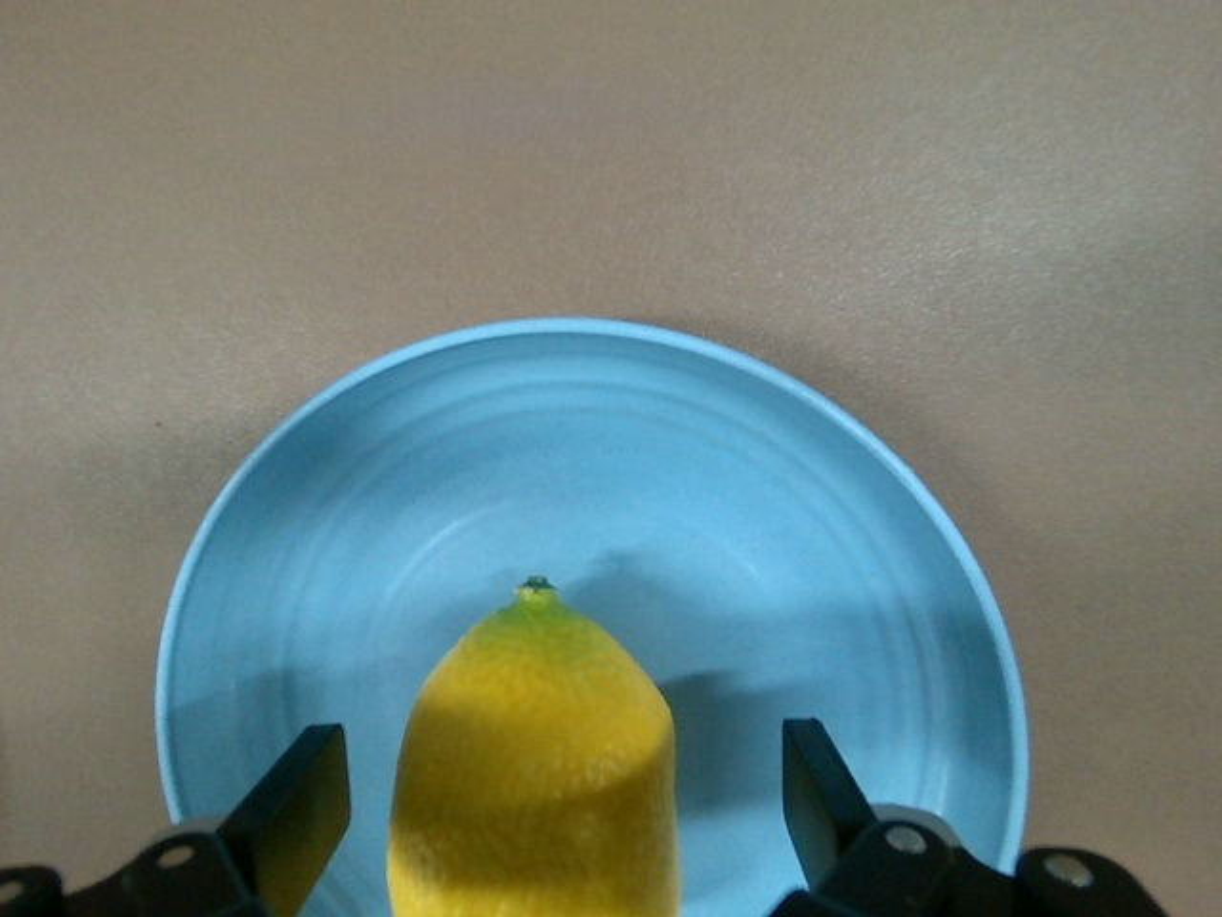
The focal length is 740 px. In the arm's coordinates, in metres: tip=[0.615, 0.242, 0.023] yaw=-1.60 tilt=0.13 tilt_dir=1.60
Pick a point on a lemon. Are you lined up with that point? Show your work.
Lemon: at (535, 765)
Going straight down, the gripper lands at: (566, 730)
Offset right in the picture ≈ 0.000 m
Offset up in the picture ≈ 0.010 m (measured parallel to the ground, though from here the point appears below the landing spot)
Picture right, in the arm's axes = (cos(yaw), sin(yaw)) = (cos(-1.60), sin(-1.60)) = (-0.029, -1.000)
Picture up, in the arm's axes = (-sin(yaw), cos(yaw)) = (1.000, -0.029)
Move = offset right * picture right + offset up * picture up = 0.000 * (-0.029, -1.000) + 0.010 * (1.000, -0.029) = (0.010, 0.000) m
Goal = tip + move = (0.615, 0.242) + (0.010, 0.000) = (0.625, 0.242) m
Distance to move = sqrt(0.010^2 + 0.000^2) = 0.010 m
Lined up (within 0.02 m)? 0.010 < 0.02, so yes
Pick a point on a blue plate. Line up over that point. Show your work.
Blue plate: at (346, 516)
Going straight down, the gripper lands at: (566, 730)
Offset right in the picture ≈ -0.058 m
Offset up in the picture ≈ 0.044 m
Picture right, in the arm's axes = (cos(yaw), sin(yaw)) = (cos(-1.60), sin(-1.60)) = (-0.029, -1.000)
Picture up, in the arm's axes = (-sin(yaw), cos(yaw)) = (1.000, -0.029)
Move = offset right * picture right + offset up * picture up = -0.058 * (-0.029, -1.000) + 0.044 * (1.000, -0.029) = (0.046, 0.057) m
Goal = tip + move = (0.615, 0.242) + (0.046, 0.057) = (0.661, 0.299) m
Distance to move = sqrt(0.046^2 + 0.057^2) = 0.073 m
Lined up before moving (within 0.02 m)? 0.073 >= 0.02, so no
